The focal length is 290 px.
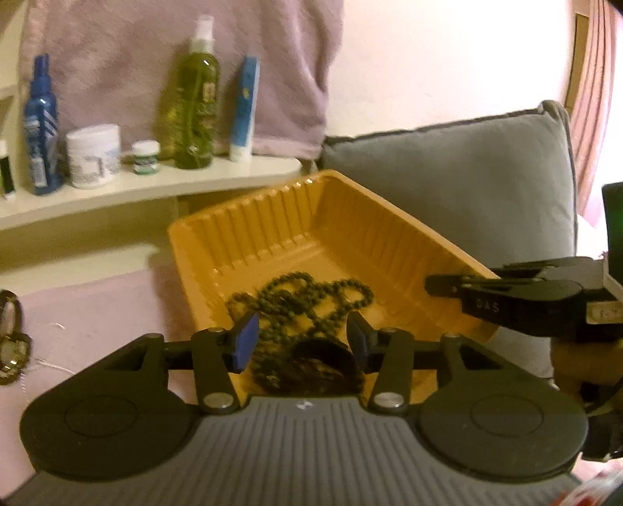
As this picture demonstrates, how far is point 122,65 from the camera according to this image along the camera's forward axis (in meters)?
0.223

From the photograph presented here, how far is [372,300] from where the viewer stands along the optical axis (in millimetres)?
264

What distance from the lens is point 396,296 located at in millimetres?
271

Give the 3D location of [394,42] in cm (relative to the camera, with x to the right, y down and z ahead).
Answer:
(17.2, -38.9, 43.2)

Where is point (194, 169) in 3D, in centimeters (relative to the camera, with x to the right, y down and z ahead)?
(-12.4, -8.8, 30.5)

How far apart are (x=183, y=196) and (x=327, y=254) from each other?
170 mm

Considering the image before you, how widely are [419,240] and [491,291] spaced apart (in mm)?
110

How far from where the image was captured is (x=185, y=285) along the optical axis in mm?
210

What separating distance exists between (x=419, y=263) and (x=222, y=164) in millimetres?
246

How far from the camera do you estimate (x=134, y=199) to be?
0.824 ft

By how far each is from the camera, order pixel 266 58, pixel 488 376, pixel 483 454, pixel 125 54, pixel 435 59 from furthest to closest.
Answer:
pixel 435 59
pixel 266 58
pixel 125 54
pixel 488 376
pixel 483 454

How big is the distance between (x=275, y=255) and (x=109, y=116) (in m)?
0.256

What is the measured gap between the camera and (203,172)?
30.3 cm

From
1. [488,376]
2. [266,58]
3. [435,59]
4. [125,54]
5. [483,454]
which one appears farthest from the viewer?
[435,59]

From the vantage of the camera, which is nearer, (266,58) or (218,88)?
(218,88)

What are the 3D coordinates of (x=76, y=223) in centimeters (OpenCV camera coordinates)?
(-30.0, -3.2, 29.7)

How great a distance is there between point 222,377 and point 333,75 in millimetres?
477

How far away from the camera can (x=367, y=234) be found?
305 millimetres

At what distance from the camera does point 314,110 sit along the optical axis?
38.5 centimetres

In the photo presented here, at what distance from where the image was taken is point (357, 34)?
0.391 m

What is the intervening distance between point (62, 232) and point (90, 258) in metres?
0.066

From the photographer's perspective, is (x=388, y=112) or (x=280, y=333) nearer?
(x=280, y=333)

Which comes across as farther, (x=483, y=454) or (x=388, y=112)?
(x=388, y=112)
